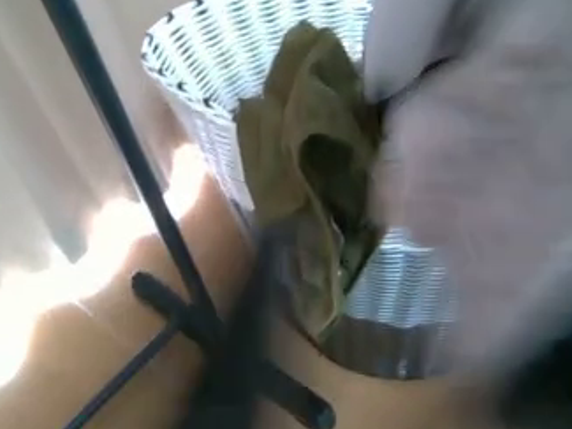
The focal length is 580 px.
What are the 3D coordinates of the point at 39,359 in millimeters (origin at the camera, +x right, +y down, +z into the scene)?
(-374, 223, 880)

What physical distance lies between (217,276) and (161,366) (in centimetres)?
16.9

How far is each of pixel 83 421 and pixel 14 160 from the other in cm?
37.3

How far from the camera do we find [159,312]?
907 mm

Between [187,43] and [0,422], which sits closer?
[187,43]

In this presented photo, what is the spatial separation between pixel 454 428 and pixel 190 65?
0.558 meters

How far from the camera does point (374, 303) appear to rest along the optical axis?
624 mm

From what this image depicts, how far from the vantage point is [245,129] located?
17.45 inches

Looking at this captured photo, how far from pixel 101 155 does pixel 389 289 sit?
1.737 ft

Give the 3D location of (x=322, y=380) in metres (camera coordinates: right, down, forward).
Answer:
(0.053, 0.235, 0.785)

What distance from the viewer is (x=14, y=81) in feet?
2.486

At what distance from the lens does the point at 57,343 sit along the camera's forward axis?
894 millimetres

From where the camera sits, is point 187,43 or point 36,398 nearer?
point 187,43

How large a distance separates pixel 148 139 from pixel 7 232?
25.9 cm

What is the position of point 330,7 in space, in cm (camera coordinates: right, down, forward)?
(5.3, -24.0, 67.5)

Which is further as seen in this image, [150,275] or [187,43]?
[150,275]

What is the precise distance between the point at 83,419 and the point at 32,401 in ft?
0.295

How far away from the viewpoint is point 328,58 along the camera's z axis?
1.337 ft

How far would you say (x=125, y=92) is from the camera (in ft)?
2.932

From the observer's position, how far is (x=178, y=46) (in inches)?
23.68

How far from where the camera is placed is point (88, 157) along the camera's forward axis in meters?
0.893
